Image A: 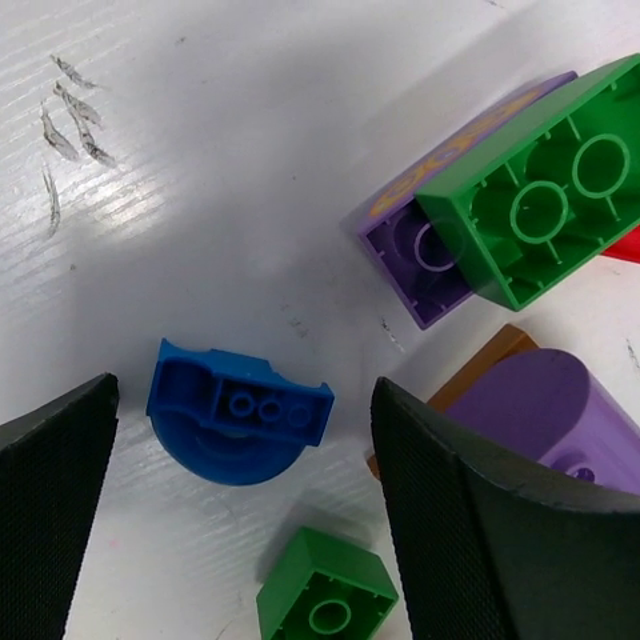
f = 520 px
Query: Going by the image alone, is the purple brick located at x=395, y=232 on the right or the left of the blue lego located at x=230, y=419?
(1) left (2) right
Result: (2)
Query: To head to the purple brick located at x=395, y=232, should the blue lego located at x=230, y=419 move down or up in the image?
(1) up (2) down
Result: (1)
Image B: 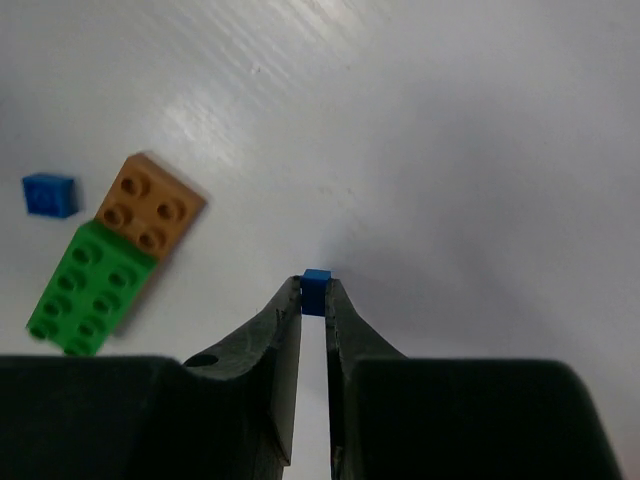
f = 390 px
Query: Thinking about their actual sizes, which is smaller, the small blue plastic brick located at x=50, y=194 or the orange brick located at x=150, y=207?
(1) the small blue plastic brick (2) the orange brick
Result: (1)
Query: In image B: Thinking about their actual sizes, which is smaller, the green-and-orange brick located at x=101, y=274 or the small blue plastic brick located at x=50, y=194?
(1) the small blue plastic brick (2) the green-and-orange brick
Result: (1)
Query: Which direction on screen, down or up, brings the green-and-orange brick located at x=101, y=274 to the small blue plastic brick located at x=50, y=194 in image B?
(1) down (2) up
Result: (2)
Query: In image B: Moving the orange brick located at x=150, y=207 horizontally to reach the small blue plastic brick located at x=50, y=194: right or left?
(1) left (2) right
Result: (1)
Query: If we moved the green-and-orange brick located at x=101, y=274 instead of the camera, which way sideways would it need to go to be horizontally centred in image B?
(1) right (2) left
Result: (1)
